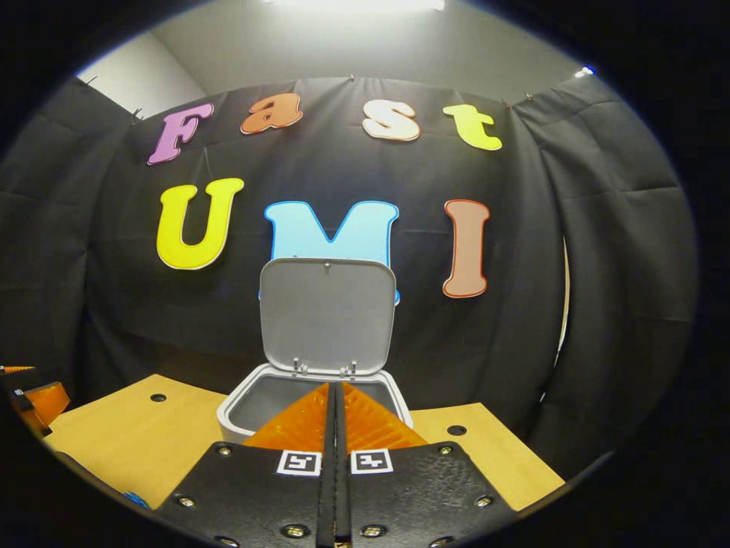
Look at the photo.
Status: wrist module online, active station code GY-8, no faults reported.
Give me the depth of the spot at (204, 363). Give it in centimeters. Roughly 56.2 centimeters
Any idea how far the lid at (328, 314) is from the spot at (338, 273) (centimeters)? Roughly 7.0 centimeters
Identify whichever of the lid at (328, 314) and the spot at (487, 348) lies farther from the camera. The spot at (487, 348)
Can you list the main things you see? I see colourful letters on a black curtain, an open bin with a grey lid, a wooden table, and a gripper with orange fingers and black-and-white markers.
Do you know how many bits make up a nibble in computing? Four bits
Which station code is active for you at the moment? The active station code is GY-8.
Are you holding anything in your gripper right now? No, the gripper's fingers look closed with nothing visible between them.
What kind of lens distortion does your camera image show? Round fisheye distortion with dark edges
